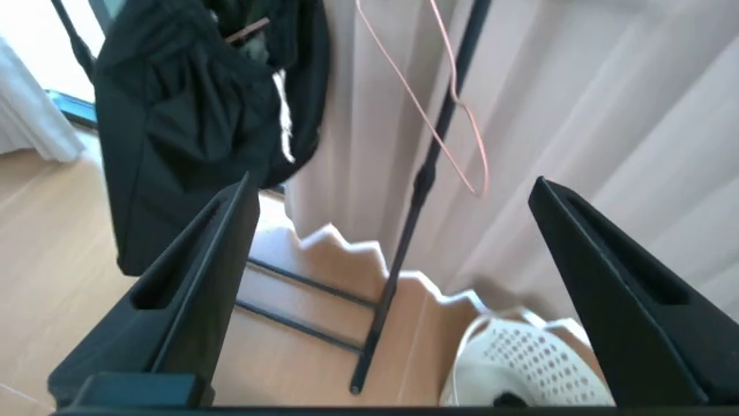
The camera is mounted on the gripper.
**Question:** Of pixel (665, 86) and pixel (502, 291), which is a longer way from the camera? Tell me briefly.
**Answer:** Pixel (502, 291), it's more distant.

**Question:** Estimate the distance from the camera to pixel (252, 31). Measure in centimeters. Tell me briefly.
**Answer:** Pixel (252, 31) sits about 56.0cm away.

**Question:** Are the camera and pixel (609, 42) more than 100cm apart? Answer yes or no.
**Answer:** No.

**Question:** Say the depth of pixel (403, 193). Measure in centimeters. Tell me briefly.
**Answer:** That's 112.1cm.

